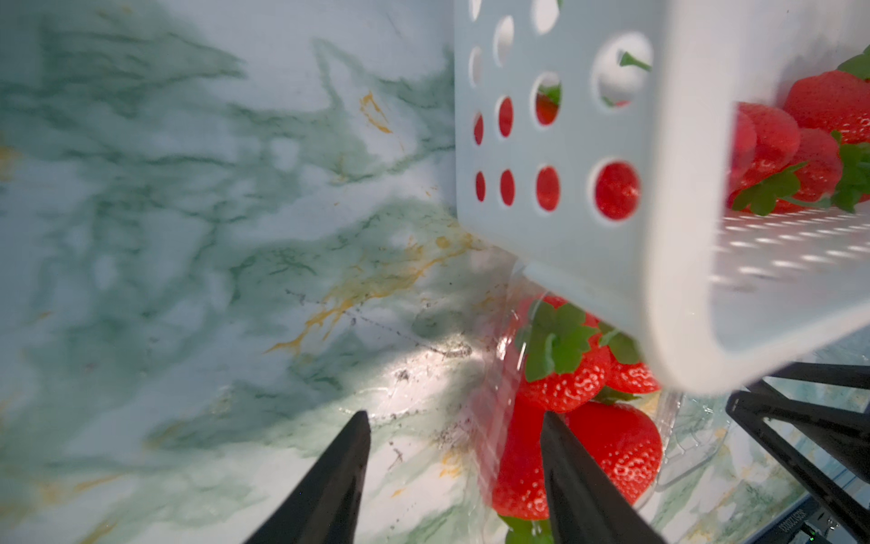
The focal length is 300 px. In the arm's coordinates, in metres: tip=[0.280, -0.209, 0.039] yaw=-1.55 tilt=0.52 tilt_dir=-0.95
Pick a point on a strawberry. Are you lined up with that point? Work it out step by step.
Strawberry: at (614, 431)
Going straight down, the gripper lands at: (419, 382)
Error right in the image: about 0.074 m
Error up in the image: about -0.024 m
Image right, in the arm's axes = (cos(yaw), sin(yaw)) = (cos(-1.55), sin(-1.55)) = (0.021, -1.000)
Image up, in the arm's axes = (-sin(yaw), cos(yaw)) = (1.000, 0.021)
Move = error right * image right + error up * image up = 0.074 * (0.021, -1.000) + (-0.024) * (1.000, 0.021) = (-0.022, -0.075) m
New position = tip + move = (0.280, -0.209) + (-0.022, -0.075) = (0.258, -0.284) m
Length of the move = sqrt((-0.022)^2 + (-0.075)^2) = 0.078 m
Lined up (within 0.02 m)? 0.078 >= 0.02, so no
